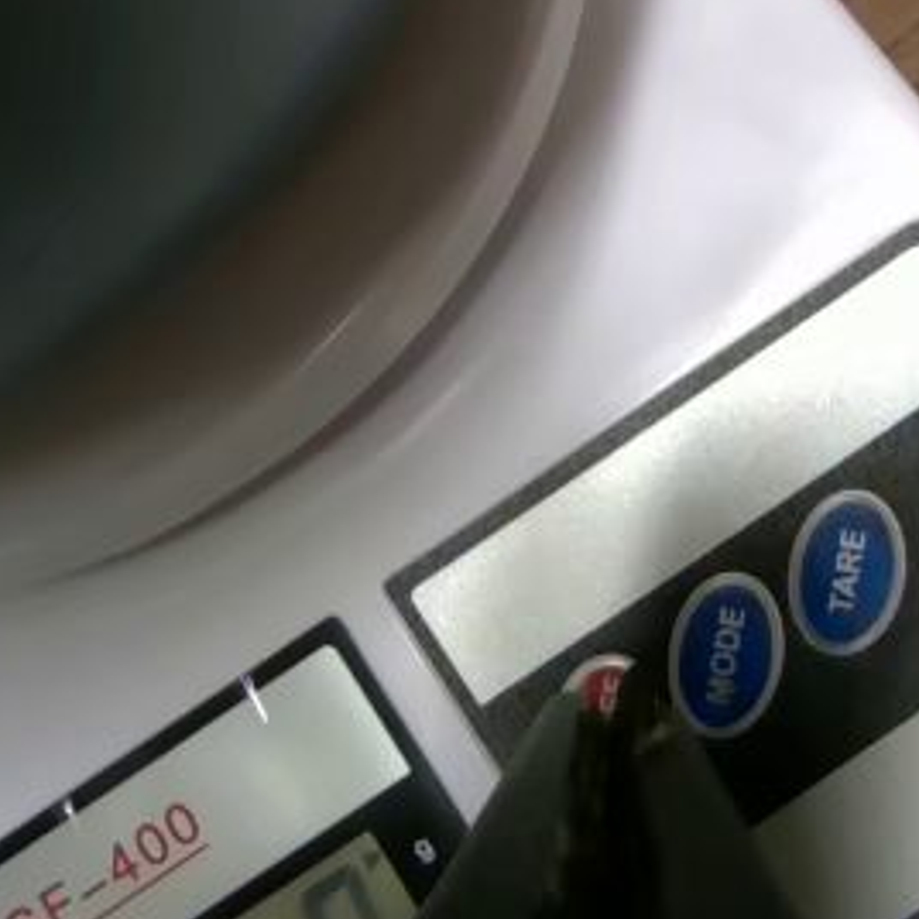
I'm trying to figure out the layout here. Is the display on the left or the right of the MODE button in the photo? Left.
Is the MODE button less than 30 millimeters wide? Yep.
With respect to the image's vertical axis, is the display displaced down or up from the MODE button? Down.
